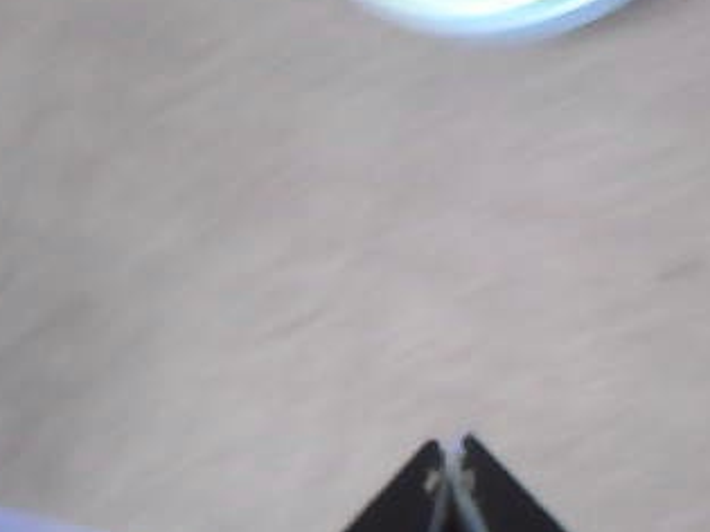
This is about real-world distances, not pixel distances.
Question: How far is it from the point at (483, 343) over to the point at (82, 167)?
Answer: They're about 17.6 cm apart.

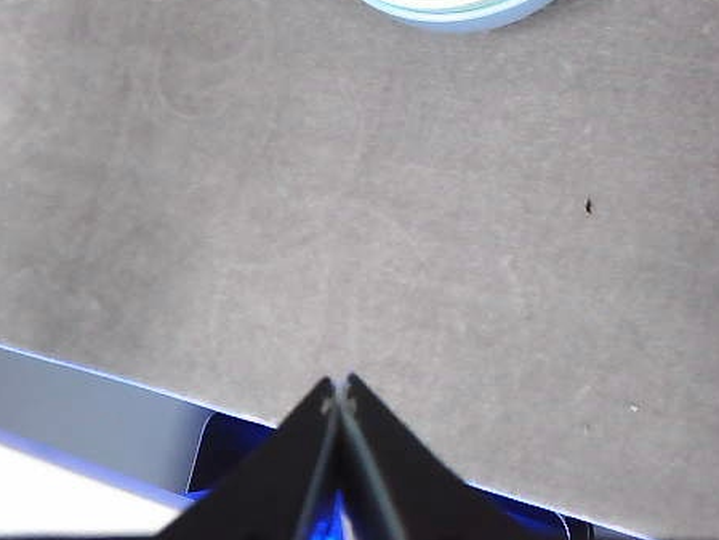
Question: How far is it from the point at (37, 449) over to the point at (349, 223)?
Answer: They're about 21.6 cm apart.

